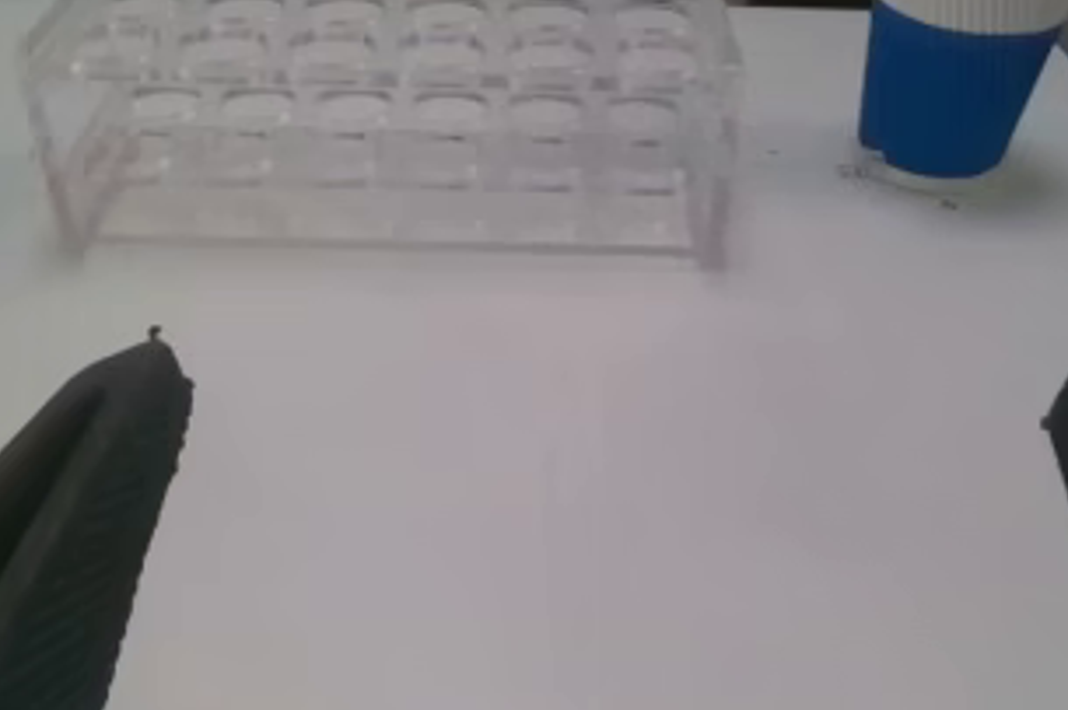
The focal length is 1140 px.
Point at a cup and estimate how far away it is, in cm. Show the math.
Pixel: (964, 29)
Edge pixels: (874, 11), (1036, 87)
Apparent size = sqrt((1036 - 874)**2 + (87 - 11)**2) = 179 px
Real size ~ 6.7 cm
Depth = focal length * real size / apparent size = 1140 * 6.7 / 179 = 42.7 cm
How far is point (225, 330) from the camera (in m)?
0.38
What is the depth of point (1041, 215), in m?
0.45
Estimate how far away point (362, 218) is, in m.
0.42
